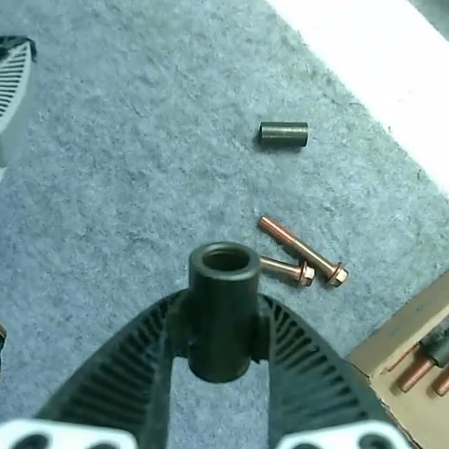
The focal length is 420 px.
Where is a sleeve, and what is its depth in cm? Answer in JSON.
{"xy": [224, 281], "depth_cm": 9.8}
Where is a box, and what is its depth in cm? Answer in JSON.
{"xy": [420, 323], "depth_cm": 26.8}
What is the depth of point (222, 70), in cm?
32.1
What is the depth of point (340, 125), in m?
0.324
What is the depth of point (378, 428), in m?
0.074
